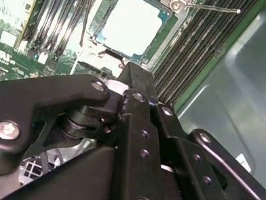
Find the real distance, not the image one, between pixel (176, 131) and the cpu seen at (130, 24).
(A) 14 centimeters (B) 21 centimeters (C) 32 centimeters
A

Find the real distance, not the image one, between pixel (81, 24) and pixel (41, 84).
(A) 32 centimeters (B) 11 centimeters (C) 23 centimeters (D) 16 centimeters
D

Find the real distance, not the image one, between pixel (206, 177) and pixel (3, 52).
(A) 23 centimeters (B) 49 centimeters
A

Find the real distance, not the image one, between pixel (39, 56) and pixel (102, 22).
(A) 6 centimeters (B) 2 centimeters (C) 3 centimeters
A

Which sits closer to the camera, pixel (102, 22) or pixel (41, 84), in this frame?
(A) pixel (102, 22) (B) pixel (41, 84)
B

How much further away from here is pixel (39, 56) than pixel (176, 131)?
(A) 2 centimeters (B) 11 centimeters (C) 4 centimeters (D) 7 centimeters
B

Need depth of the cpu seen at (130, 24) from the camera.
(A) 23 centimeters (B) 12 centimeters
A

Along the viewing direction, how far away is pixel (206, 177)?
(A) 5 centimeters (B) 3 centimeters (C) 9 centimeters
C

